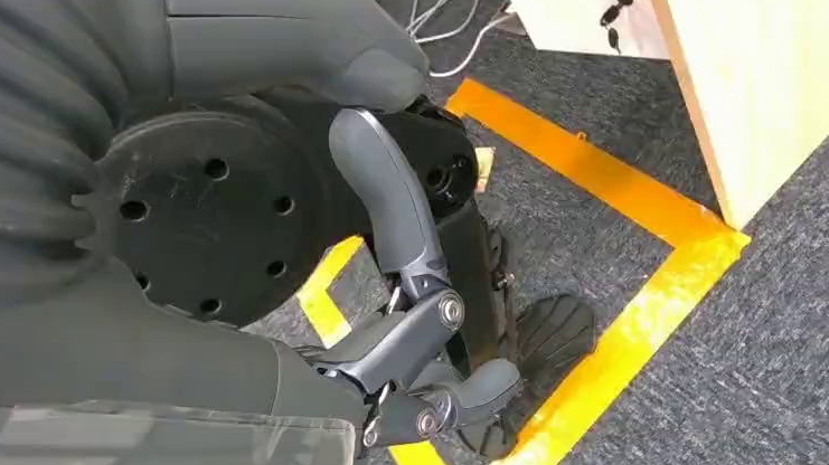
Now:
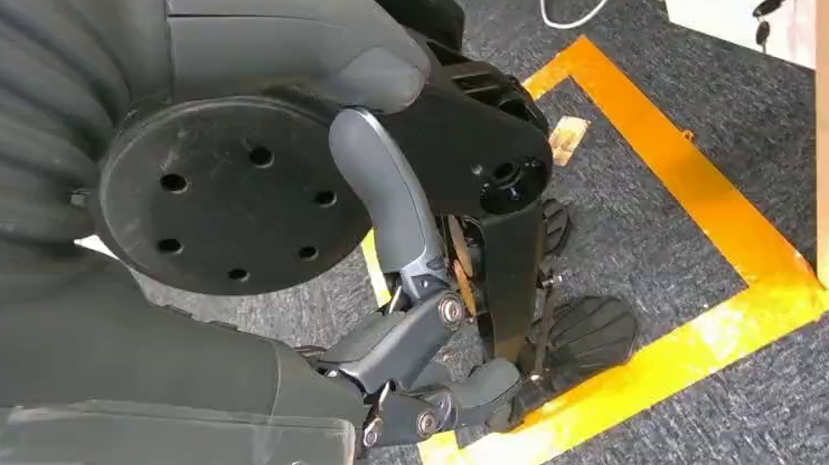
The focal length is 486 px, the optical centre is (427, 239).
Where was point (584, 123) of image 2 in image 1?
[490, 150]
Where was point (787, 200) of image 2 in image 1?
[679, 167]
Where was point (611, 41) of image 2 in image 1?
[492, 76]
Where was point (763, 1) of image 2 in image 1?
[605, 12]
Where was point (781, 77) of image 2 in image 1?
[640, 71]
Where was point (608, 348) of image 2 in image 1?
[573, 341]
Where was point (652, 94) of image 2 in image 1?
[541, 110]
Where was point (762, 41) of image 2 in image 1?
[615, 45]
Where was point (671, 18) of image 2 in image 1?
[536, 46]
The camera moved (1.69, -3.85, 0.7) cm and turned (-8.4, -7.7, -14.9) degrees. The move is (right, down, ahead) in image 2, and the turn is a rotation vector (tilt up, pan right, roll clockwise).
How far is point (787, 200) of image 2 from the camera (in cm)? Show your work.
Same point in image 1: (679, 167)
Lens distortion: small
Without the rotation = (679, 167) rotated by (8.4, 7.7, 14.9) degrees = (797, 168)
Shift in y = 168 - 200 = -32 px
Pixels from centre = 168 - 239 = -71 px
Depth = (focal length × move down - pixels from centre × move ahead) / shift = (486 × (-3.85) - (-71) × 0.7) / (-32) = (-1871.1 - (-49.7)) / (-32) = -1821.4 / (-32) = 56.9 cm
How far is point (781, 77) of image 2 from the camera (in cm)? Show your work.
Same point in image 1: (640, 71)
Lens distortion: small
Without the rotation = (640, 71) rotated by (8.4, 7.7, 14.9) degrees = (791, 50)
Shift in y = 50 - 77 = -27 px
Pixels from centre = 50 - 239 = -189 px
Depth = (focal length × move down - pixels from centre × move ahead) / shift = (486 × (-3.85) - (-189) × 0.7) / (-27) = (-1871.1 - (-132.3)) / (-27) = -1738.8 / (-27) = 64.4 cm
